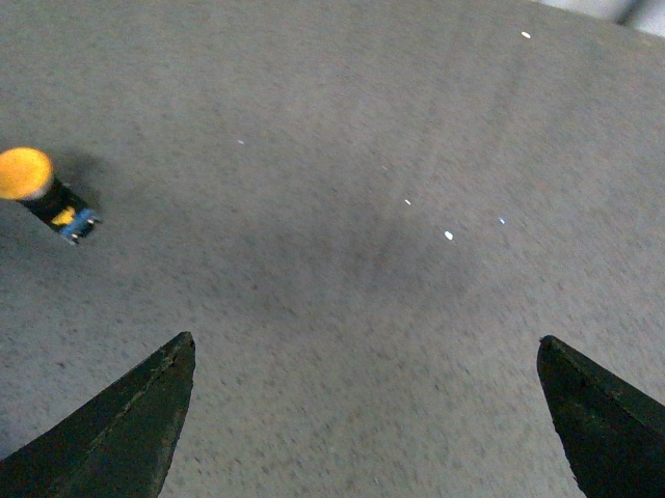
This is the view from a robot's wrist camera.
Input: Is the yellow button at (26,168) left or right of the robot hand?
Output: left
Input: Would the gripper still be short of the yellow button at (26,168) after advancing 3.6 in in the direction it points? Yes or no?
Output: yes
